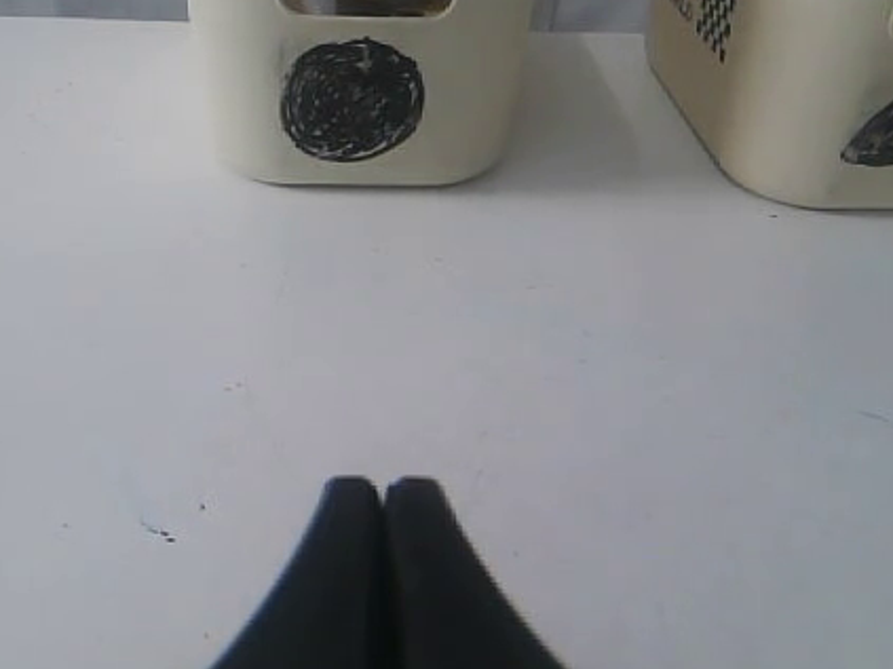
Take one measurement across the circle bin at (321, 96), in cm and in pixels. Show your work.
Real span ≈ 15.7 cm
Edges: (188, 1), (535, 1)
Apparent span = 535 − 188 = 347 px
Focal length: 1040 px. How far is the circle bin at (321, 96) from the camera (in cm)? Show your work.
Distance = focal length × real span ÷ apparent span = 1040 × 15.7 ÷ 347 = 47.1 cm
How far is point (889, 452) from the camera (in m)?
0.377
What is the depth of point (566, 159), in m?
0.551
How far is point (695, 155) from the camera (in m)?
0.560
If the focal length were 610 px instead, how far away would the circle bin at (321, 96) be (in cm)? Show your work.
Distance = focal length × real span ÷ apparent span = 610 × 15.7 ÷ 347 = 27.6 cm
